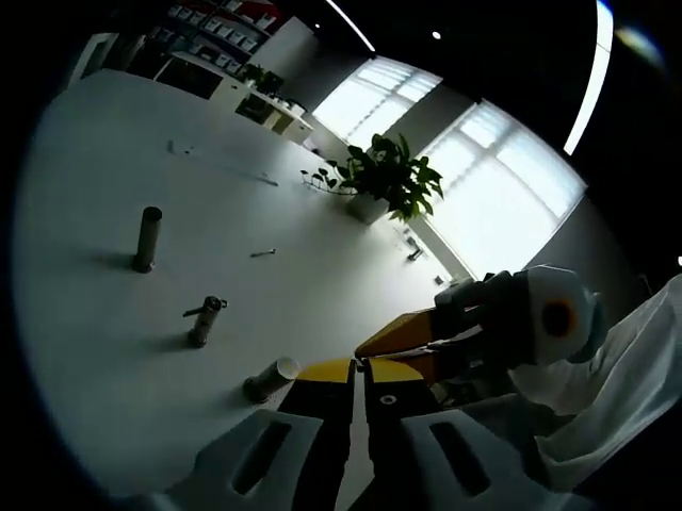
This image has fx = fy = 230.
(1) In terms of depth, which comes first from the camera: the potted plant @ (x=389, y=176) or point (x=507, y=276)? Answer in a sentence.
Solution: Point (x=507, y=276) is closest.
(2) In terms of depth, which comes first from the camera: point (x=386, y=396) or point (x=529, y=155)? Answer in a sentence.
Solution: Point (x=386, y=396) is closest.
(3) In terms of depth, which comes first from the camera: point (x=521, y=219) or point (x=319, y=103)? Answer in a sentence.
Solution: Point (x=521, y=219) is closest.
(4) In terms of depth, which comes first from the camera: point (x=256, y=103) or point (x=194, y=380)? Answer in a sentence.
Solution: Point (x=194, y=380) is closest.
